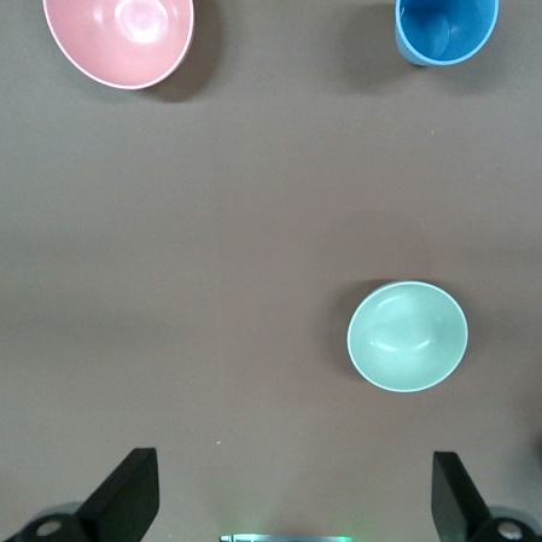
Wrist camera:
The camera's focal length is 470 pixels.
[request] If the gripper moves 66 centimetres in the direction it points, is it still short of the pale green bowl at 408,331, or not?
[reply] No.
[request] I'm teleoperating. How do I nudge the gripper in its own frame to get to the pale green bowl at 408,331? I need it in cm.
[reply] 11.0 centimetres to the right; 3.5 centimetres down; 40.1 centimetres forward.
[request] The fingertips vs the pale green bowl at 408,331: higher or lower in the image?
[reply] Lower.
